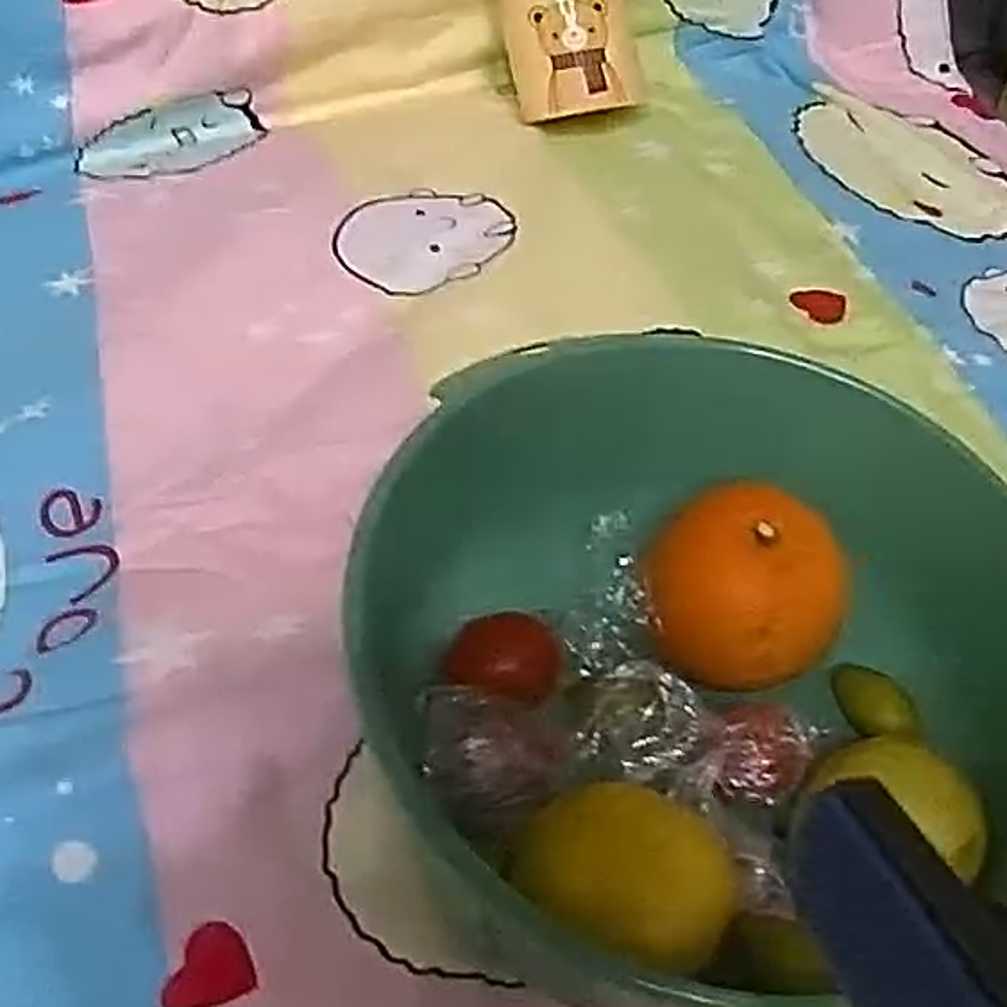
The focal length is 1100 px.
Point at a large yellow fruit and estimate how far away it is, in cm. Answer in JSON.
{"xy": [632, 868], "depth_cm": 24.2}
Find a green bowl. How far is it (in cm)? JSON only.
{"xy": [483, 512], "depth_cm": 32.5}
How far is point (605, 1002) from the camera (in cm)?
22.5
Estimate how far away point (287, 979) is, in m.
0.271
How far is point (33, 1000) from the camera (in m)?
0.268
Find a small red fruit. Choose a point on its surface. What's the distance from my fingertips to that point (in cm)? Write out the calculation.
Where the fingertips would meet: pixel (351, 762), depth ≈ 13.1 cm
Small red fruit: pixel (512, 659), depth ≈ 31.1 cm
Forward = object depth - fingertip depth = 31.1 - 13.1 = 18.0 cm
Right of the fingertips ≈ 4.6 cm
Down from the fingertips ≈ 1.8 cm
Straight-line distance = √(forward² + right² + down²) = √(18.0² + 4.6² + 1.8²) = 18.7 cm
